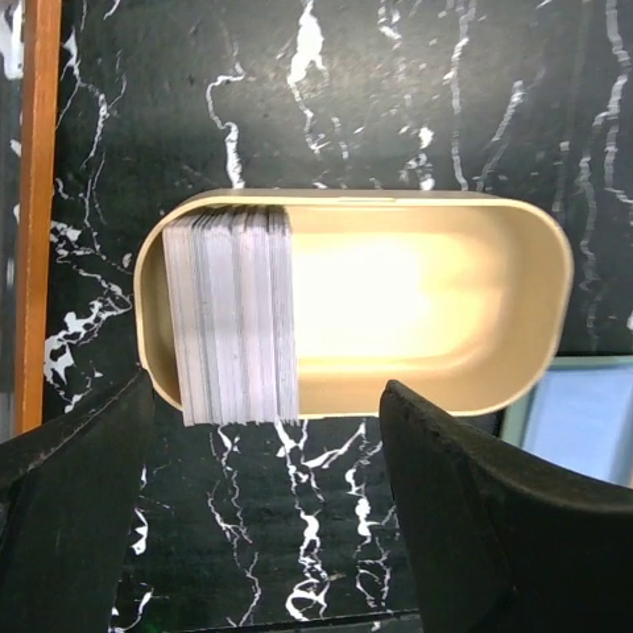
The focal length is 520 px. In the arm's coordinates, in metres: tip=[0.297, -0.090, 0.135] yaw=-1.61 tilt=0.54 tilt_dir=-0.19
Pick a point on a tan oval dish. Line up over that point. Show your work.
Tan oval dish: pixel (435, 290)
Going straight down, the gripper lands at: (253, 318)
Gap right in the image ≈ 0.096 m
Gap up in the image ≈ -0.006 m, after correcting for the viewing angle (in raw pixels, the point is above the landing spot)
Image right, in the arm's axes = (cos(yaw), sin(yaw)) = (cos(-1.61), sin(-1.61)) = (-0.039, -0.999)
Image up, in the arm's axes = (-sin(yaw), cos(yaw)) = (0.999, -0.039)
Move = gap right × image right + gap up × image up = 0.096 × (-0.039, -0.999) + (-0.006) × (0.999, -0.039) = (-0.010, -0.096) m
Target = tip + move = (0.297, -0.090) + (-0.010, -0.096) = (0.287, -0.186) m
Distance to move = √((-0.010)² + (-0.096)²) = 0.097 m
Lined up before moving (within 0.02 m)? 0.097 ≥ 0.02, so no
